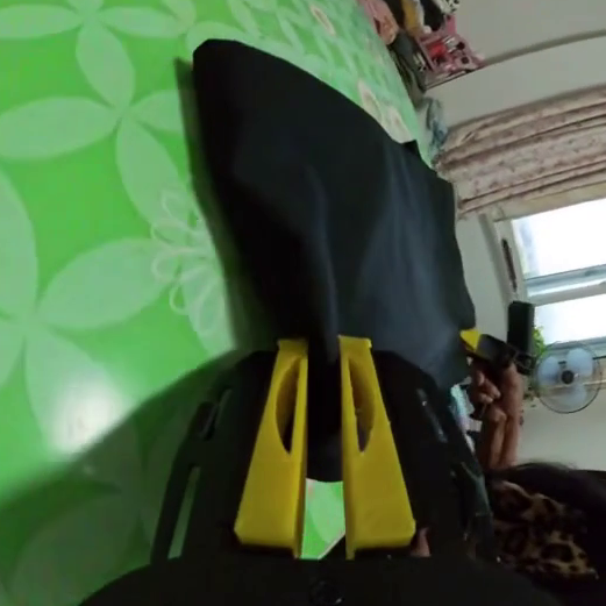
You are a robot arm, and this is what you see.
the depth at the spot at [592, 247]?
189.3 centimetres

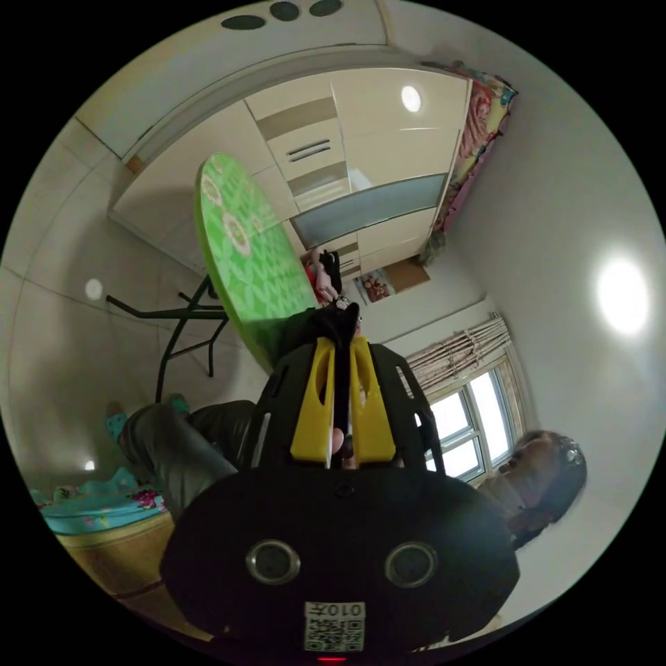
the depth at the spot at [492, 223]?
141.2 centimetres

